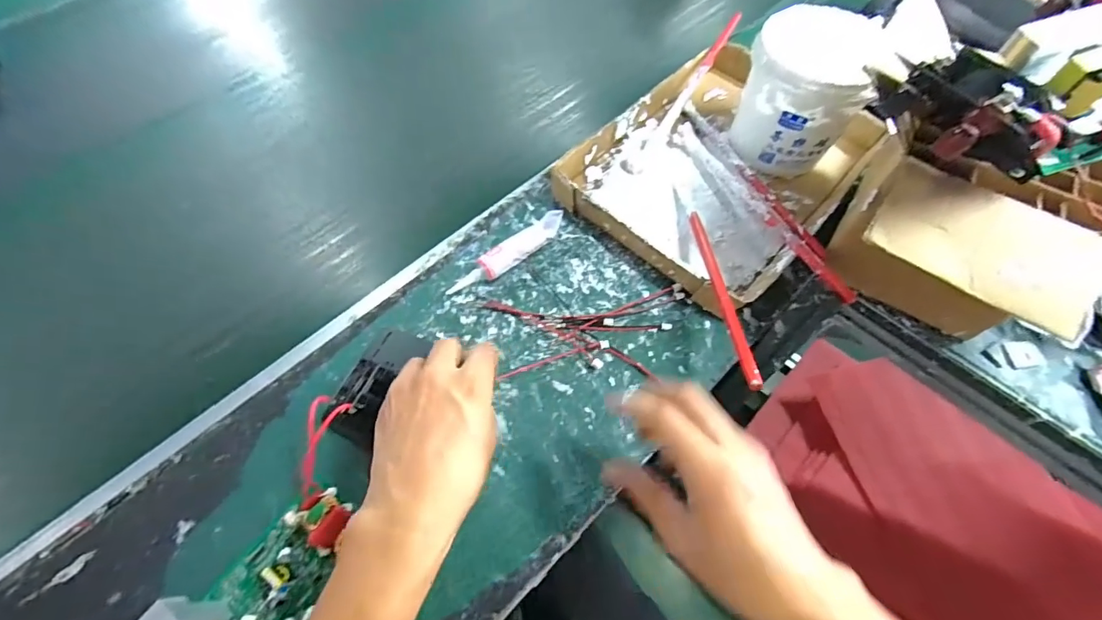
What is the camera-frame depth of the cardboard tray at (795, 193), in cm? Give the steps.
Edge pixels: (862, 114), (716, 315)
Actual size across the line of sight ~ 27.1 cm
Apparent size = sqrt((862 - 716)**2 + (315 - 114)**2) = 248 px
Focal length ~ 470 px
Distance from the camera = focal length * actual size / apparent size = 470 * 27.1 / 248 = 51.4 cm
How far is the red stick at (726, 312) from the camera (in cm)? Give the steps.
Edge pixels: (690, 214), (758, 390)
Actual size across the line of sight ~ 16.0 cm
Apparent size = sqrt((758 - 690)**2 + (390 - 214)**2) = 189 px
Distance from the camera = focal length * actual size / apparent size = 470 * 16.0 / 189 = 39.8 cm
